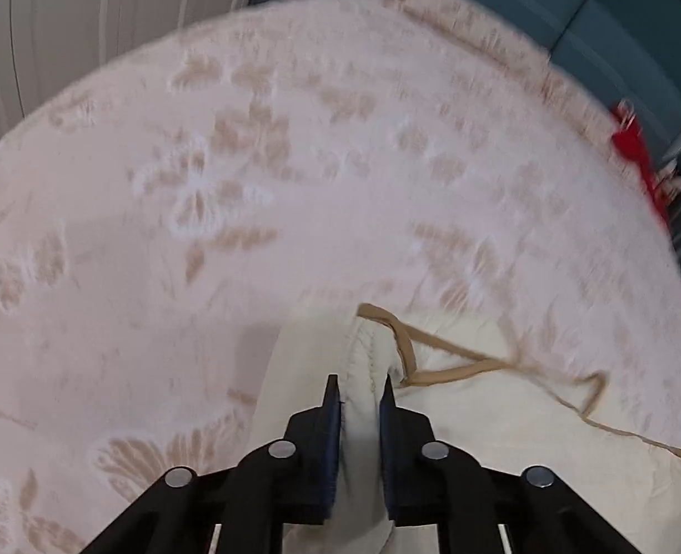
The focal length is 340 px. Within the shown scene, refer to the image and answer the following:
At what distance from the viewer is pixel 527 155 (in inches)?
23.80

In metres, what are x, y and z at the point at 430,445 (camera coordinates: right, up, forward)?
(0.022, -0.042, 0.076)

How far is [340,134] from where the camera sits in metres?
0.379

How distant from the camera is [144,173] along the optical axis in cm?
25.3

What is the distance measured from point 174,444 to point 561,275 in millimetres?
491

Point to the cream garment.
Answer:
[497,417]

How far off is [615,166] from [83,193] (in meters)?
1.679

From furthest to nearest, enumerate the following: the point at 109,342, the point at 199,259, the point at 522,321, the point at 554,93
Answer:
1. the point at 554,93
2. the point at 522,321
3. the point at 199,259
4. the point at 109,342

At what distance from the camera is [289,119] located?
0.359 m

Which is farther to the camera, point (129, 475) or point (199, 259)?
point (199, 259)

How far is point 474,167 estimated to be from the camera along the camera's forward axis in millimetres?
470

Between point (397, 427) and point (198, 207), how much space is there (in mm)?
234

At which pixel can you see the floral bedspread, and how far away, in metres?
(192,211), 0.253 metres

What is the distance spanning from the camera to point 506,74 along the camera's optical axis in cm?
101.9

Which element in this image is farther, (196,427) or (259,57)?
(259,57)

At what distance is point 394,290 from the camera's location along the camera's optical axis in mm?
291

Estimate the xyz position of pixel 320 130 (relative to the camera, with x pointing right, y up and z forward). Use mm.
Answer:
(-24, 167, 368)

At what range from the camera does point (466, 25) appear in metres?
0.961

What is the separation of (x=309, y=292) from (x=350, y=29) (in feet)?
2.250
